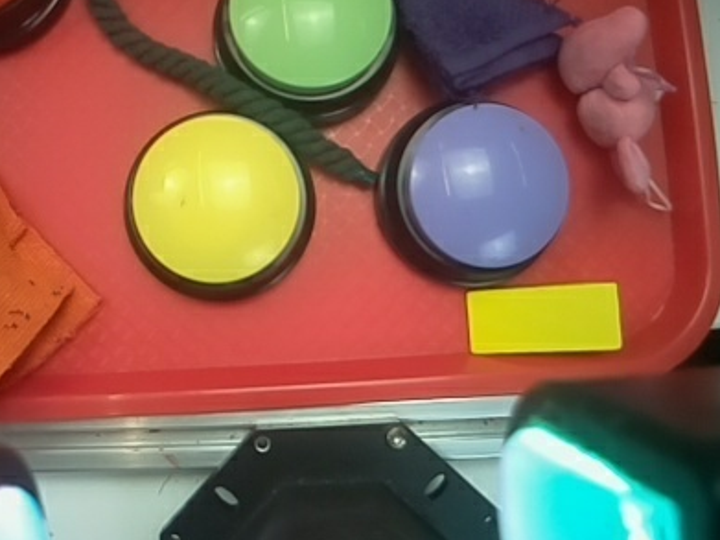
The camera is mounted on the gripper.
[request] I want to know how far pixel x=372, y=164 is from the camera.
[reply] That's 29.9 cm.
[request] Locate the textured red plastic tray with one point.
[reply] x=275, y=345
[request] Say the depth of the blue-lavender dome button.
[reply] 27.2 cm from the camera.
[request] From the camera, how far is the lumpy soft pink plush toy?
[reply] Depth: 27.9 cm.
